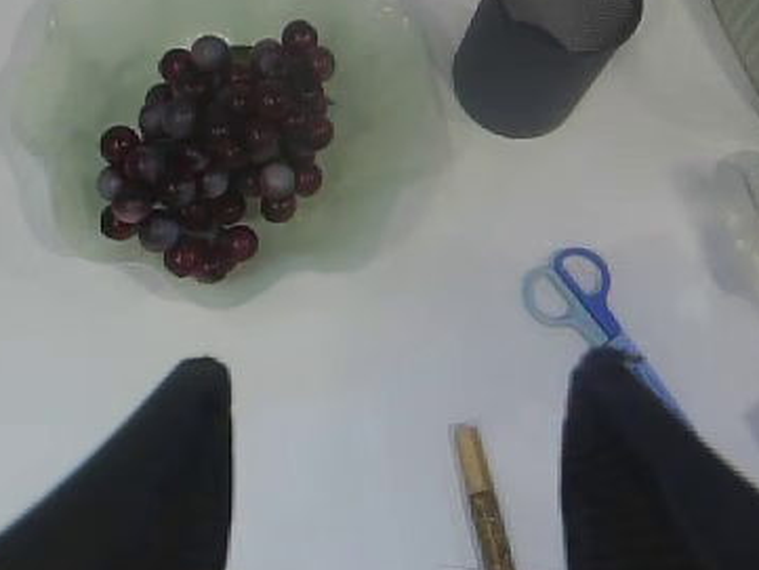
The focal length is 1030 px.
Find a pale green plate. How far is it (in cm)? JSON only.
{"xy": [83, 72], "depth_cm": 56.0}
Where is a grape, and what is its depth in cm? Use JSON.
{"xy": [116, 141], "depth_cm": 48.9}
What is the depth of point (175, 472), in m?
0.09
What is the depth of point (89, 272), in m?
0.55
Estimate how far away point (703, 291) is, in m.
0.60
